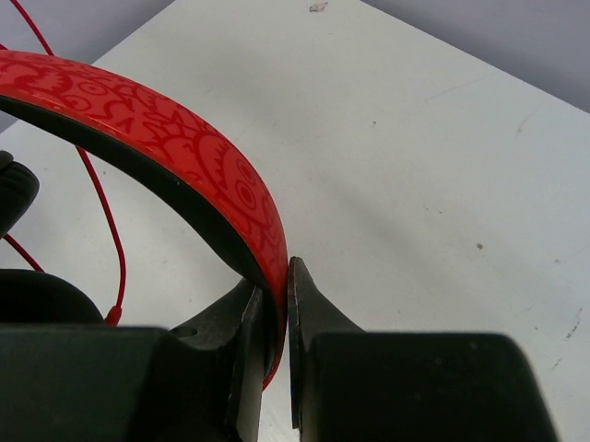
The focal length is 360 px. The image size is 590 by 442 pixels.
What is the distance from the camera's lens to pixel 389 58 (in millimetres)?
527

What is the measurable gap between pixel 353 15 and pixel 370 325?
49.0 centimetres

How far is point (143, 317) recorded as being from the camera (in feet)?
1.45

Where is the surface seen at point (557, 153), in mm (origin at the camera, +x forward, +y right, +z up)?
(413, 303, 85)

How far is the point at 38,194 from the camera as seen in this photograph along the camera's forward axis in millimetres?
568

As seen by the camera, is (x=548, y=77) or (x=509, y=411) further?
(x=548, y=77)

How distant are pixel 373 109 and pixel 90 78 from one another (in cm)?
45.2

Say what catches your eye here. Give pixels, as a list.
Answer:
- red band (185, 176)

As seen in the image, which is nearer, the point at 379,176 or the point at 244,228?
the point at 244,228

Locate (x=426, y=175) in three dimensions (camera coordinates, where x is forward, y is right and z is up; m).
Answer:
(0.438, 0.160, 0.062)

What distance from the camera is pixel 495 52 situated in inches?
18.85

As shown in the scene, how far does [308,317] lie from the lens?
0.09m

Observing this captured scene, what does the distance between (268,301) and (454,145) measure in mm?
411

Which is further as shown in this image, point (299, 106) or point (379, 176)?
point (299, 106)

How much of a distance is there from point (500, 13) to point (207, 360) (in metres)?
0.55

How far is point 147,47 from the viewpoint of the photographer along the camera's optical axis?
0.66 m

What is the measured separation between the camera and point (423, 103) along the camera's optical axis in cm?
48.2

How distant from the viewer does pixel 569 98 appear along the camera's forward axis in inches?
17.34
